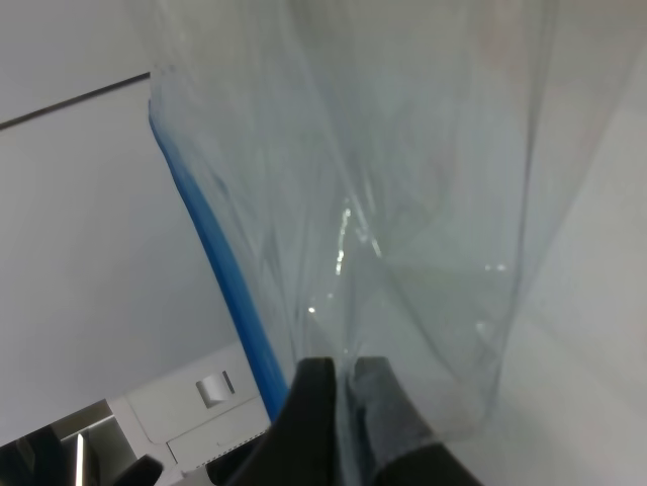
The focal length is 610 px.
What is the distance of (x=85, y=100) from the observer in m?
0.477

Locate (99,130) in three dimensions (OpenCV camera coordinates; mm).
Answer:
(-178, -93, 492)

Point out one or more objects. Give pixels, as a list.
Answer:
- blue strip (226, 294)

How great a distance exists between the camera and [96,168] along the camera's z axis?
1.655 ft

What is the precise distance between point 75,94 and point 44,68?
2.7 cm

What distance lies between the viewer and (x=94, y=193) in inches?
20.23

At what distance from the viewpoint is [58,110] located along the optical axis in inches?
18.69

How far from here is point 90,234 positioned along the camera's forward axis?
1.737ft

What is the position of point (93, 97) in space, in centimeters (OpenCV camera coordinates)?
(-17.7, -11.6, 47.7)

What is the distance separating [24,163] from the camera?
486 millimetres

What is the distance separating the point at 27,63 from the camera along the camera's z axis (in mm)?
453

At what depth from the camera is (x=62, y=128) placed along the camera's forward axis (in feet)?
1.581
